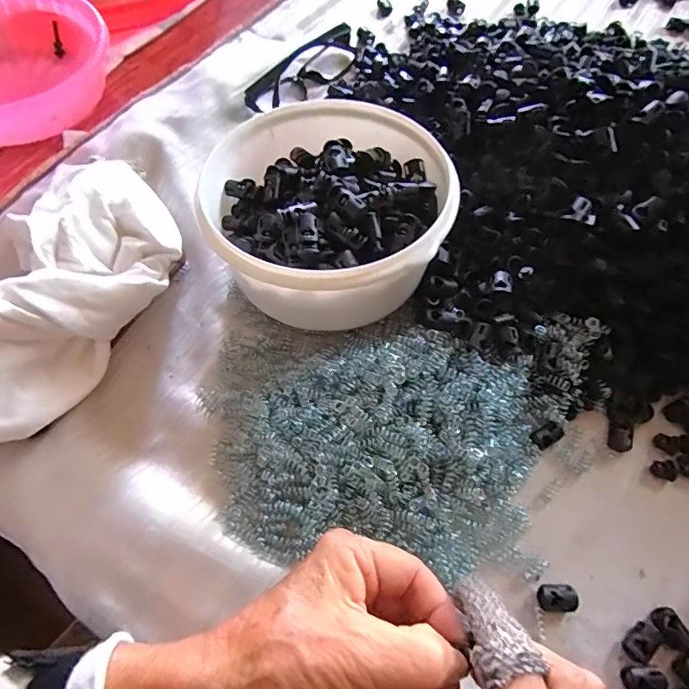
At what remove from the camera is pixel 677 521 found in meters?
0.296

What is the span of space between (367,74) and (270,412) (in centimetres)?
34.4

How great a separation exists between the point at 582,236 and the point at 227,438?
26.1cm

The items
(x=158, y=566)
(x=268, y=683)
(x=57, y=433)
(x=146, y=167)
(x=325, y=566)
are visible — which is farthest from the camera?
(x=146, y=167)

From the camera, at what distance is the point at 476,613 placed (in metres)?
0.206

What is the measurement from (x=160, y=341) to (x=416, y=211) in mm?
198

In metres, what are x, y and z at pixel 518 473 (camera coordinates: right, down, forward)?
(0.108, 0.080, 0.295)

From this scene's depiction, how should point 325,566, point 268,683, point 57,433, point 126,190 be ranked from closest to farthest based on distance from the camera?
point 268,683 → point 325,566 → point 57,433 → point 126,190

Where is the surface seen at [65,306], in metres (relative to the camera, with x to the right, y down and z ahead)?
(-0.166, -0.023, 0.282)

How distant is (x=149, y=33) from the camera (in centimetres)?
47.9

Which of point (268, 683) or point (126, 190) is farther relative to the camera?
point (126, 190)

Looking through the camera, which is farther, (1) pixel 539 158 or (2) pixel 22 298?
(1) pixel 539 158

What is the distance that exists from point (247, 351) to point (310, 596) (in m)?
0.169

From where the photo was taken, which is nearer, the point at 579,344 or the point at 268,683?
the point at 268,683

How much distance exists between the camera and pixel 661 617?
26.8cm

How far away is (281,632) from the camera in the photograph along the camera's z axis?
192 mm

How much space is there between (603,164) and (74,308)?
0.346 metres

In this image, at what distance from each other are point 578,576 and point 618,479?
67 mm

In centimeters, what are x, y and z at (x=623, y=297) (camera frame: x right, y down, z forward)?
(18.1, -3.1, 30.8)

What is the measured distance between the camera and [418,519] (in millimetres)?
278

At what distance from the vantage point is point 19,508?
0.284 m

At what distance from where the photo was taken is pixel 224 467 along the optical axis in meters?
0.295

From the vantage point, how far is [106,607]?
0.264 meters
